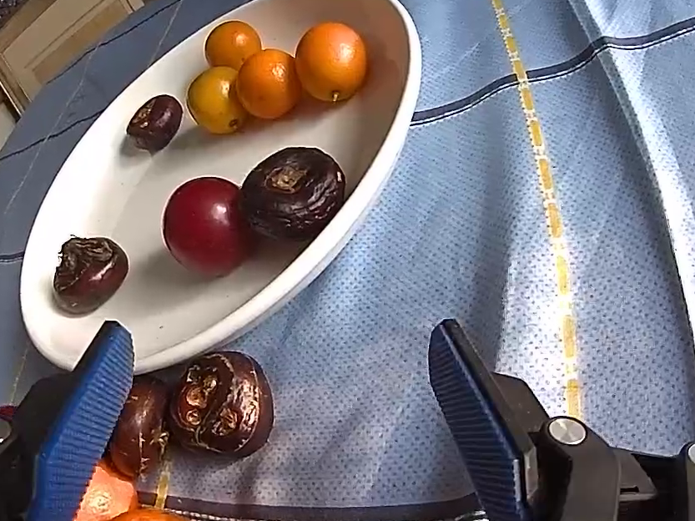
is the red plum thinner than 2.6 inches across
Yes
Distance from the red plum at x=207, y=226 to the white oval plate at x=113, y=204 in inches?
6.1 inches
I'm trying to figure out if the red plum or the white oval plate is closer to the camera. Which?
The red plum
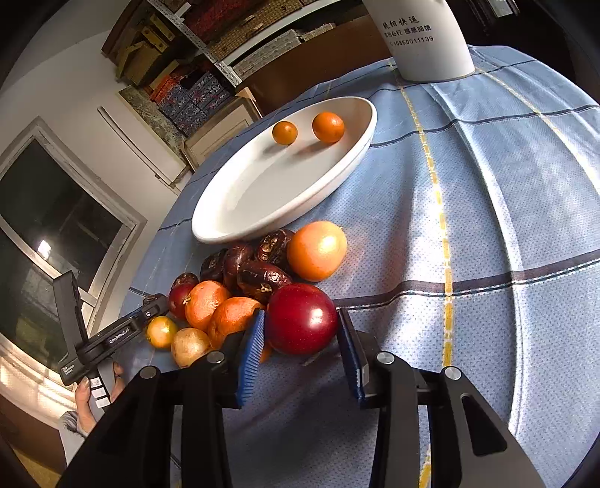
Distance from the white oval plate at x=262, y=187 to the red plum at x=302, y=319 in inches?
8.5 inches
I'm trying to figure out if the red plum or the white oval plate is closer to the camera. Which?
The red plum
